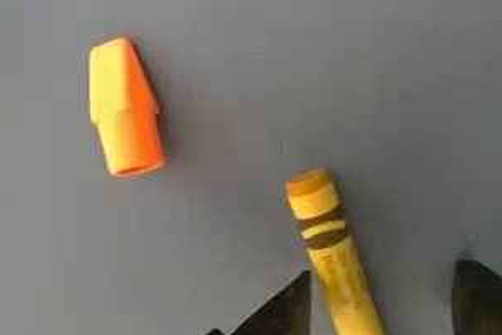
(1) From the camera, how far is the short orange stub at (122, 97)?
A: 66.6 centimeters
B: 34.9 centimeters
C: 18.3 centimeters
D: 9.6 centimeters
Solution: D
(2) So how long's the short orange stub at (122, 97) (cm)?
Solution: 2.5 centimeters
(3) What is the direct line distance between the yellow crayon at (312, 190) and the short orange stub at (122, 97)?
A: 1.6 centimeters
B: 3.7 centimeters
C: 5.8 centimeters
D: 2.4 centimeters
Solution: B
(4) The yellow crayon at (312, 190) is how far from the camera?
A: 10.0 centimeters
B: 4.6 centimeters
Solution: A
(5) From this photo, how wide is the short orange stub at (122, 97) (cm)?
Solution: 1.1 centimeters
